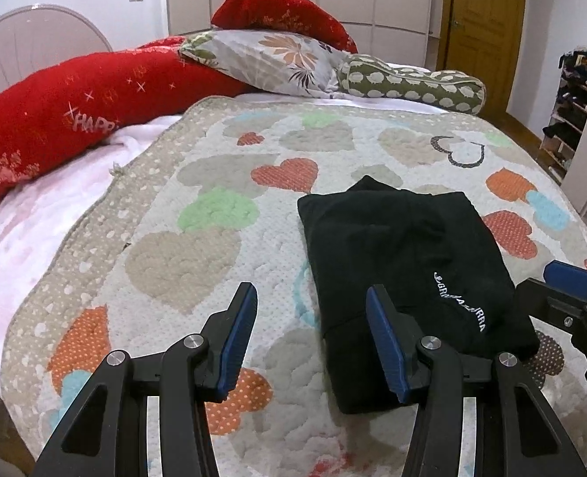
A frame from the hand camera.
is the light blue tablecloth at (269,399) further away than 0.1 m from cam no light blue tablecloth in view
Point to a green bolster. (410,86)
is there a floral pillow here yes
Of pixel (261,104) and pixel (352,318), which one is farther from the camera? pixel (261,104)
Which is at less depth: pixel (156,371) or the heart-patterned quilt at (208,255)? pixel (156,371)
